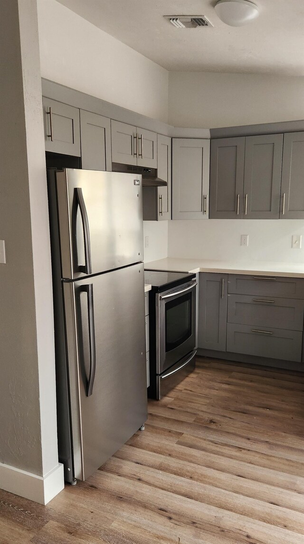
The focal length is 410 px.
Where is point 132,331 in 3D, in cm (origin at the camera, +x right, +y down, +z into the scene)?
(-12, 37, 258)

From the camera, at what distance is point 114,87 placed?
3496mm

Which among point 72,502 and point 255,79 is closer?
point 72,502

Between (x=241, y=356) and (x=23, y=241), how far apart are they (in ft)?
8.76

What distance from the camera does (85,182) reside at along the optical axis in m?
2.06

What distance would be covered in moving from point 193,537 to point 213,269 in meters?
2.38

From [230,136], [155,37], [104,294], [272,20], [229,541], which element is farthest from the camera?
[230,136]

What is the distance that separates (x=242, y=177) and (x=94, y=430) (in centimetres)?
273

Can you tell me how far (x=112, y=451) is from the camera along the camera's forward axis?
2443mm

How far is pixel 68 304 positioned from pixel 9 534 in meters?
1.09

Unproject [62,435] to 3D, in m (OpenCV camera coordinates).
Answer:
(-0.48, 0.88, 2.21)

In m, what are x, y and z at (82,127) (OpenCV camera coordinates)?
(-0.44, -0.93, 2.63)

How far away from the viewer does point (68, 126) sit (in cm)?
250

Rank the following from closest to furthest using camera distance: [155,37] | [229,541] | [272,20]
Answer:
[229,541] < [272,20] < [155,37]

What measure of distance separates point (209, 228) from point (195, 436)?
2375mm

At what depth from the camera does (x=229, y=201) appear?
159 inches

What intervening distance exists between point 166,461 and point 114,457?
0.32 m

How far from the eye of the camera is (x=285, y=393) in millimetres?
3363

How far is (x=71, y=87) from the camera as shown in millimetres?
2967

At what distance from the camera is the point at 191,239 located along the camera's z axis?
4.58m

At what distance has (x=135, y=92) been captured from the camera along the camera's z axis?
3.84m

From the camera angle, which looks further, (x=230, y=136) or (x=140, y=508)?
(x=230, y=136)
